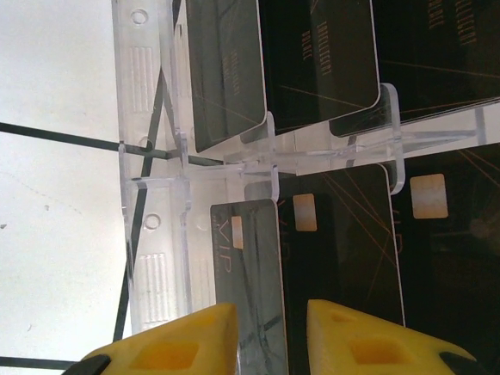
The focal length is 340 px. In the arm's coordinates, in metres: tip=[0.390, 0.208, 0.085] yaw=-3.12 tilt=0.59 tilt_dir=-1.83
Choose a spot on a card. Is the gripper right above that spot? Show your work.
Card: at (257, 278)
Spot straight below the gripper: (262, 307)
Offset right in the image ≈ -0.001 m
Offset up in the image ≈ 0.009 m
Image right, in the arm's axes = (cos(yaw), sin(yaw)) = (cos(-3.12), sin(-3.12)) = (-1.000, -0.022)
Image up, in the arm's axes = (-sin(yaw), cos(yaw)) = (0.022, -1.000)
Move = offset right × image right + offset up × image up = -0.001 × (-1.000, -0.022) + 0.009 × (0.022, -1.000) = (0.001, -0.009) m
Goal = tip + move = (0.390, 0.208) + (0.001, -0.009) = (0.391, 0.199) m
Length of the move = √(0.001² + (-0.009)²) = 0.009 m
Lined up (within 0.02 m)? 0.009 < 0.02, so yes
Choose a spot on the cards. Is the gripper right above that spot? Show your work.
Cards: at (316, 54)
Spot straight below the gripper: (262, 307)
Offset right in the image ≈ 0.012 m
Offset up in the image ≈ 0.073 m
Image right, in the arm's axes = (cos(yaw), sin(yaw)) = (cos(-3.12), sin(-3.12)) = (-1.000, -0.022)
Image up, in the arm's axes = (-sin(yaw), cos(yaw)) = (0.022, -1.000)
Move = offset right × image right + offset up × image up = 0.012 × (-1.000, -0.022) + 0.073 × (0.022, -1.000) = (-0.010, -0.073) m
Goal = tip + move = (0.390, 0.208) + (-0.010, -0.073) = (0.380, 0.135) m
Length of the move = √((-0.010)² + (-0.073)²) = 0.074 m
Lined up (within 0.02 m)? 0.074 ≥ 0.02, so no
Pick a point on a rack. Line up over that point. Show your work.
Rack: at (153, 243)
Spot straight below the gripper: (262, 307)
Offset right in the image ≈ -0.042 m
Offset up in the image ≈ 0.019 m
Image right, in the arm's axes = (cos(yaw), sin(yaw)) = (cos(-3.12), sin(-3.12)) = (-1.000, -0.022)
Image up, in the arm's axes = (-sin(yaw), cos(yaw)) = (0.022, -1.000)
Move = offset right × image right + offset up × image up = -0.042 × (-1.000, -0.022) + 0.019 × (0.022, -1.000) = (0.042, -0.018) m
Goal = tip + move = (0.390, 0.208) + (0.042, -0.018) = (0.432, 0.190) m
Length of the move = √(0.042² + (-0.018)²) = 0.046 m
Lined up before moving (within 0.02 m)? 0.046 ≥ 0.02, so no
